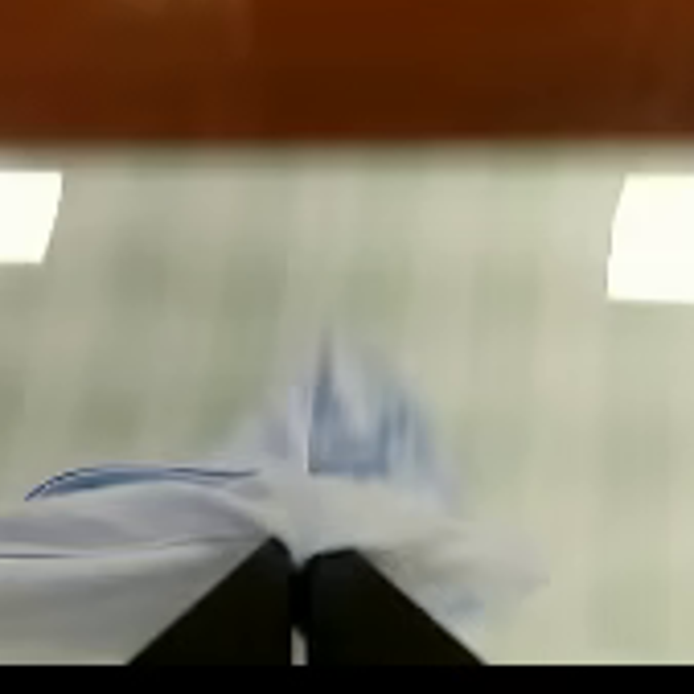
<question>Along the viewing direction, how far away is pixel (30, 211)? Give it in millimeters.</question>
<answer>626 millimeters.</answer>
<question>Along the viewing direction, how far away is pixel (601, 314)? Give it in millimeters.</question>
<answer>547 millimeters.</answer>
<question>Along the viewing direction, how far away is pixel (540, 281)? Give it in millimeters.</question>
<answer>558 millimeters.</answer>
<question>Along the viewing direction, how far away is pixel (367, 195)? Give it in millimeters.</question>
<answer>595 millimeters.</answer>
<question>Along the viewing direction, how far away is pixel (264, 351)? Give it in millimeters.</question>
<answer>567 millimeters.</answer>
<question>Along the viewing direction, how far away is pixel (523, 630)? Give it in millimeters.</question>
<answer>483 millimeters.</answer>
